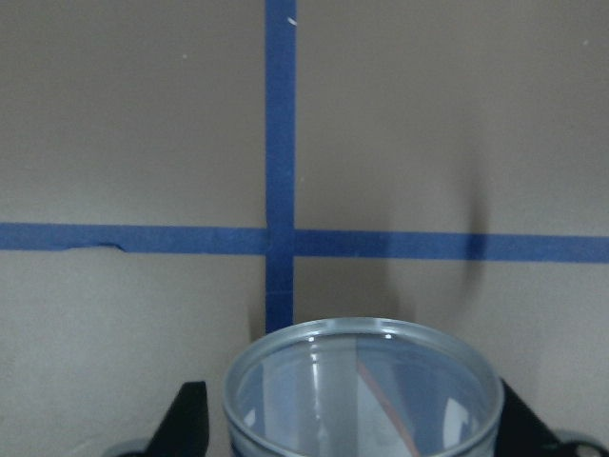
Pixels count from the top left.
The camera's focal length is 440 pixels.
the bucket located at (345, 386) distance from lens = 6 in
